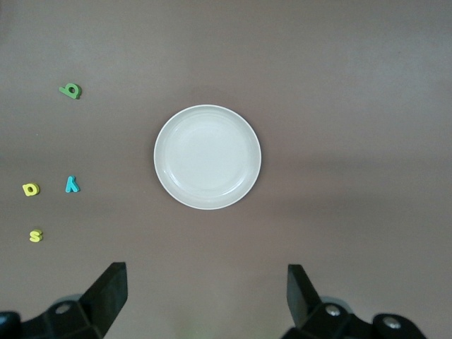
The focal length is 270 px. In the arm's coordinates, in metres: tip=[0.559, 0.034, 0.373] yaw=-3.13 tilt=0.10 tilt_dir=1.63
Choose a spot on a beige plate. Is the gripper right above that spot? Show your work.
Beige plate: pixel (208, 157)
Going straight down, the gripper lands at: (219, 159)
Offset right in the picture ≈ -0.020 m
Offset up in the picture ≈ 0.004 m
Picture right, in the arm's axes = (cos(yaw), sin(yaw)) = (cos(-3.13), sin(-3.13)) = (-1.000, -0.012)
Picture up, in the arm's axes = (-sin(yaw), cos(yaw)) = (0.012, -1.000)
Move = offset right · picture right + offset up · picture up = -0.020 · (-1.000, -0.012) + 0.004 · (0.012, -1.000) = (0.020, -0.004) m
Target = tip + move = (0.559, 0.034) + (0.020, -0.004) = (0.579, 0.030) m
Length of the move = √(0.020² + (-0.004)²) = 0.02040 m
Lined up (within 0.02 m)? 0.02040 ≥ 0.02, so no
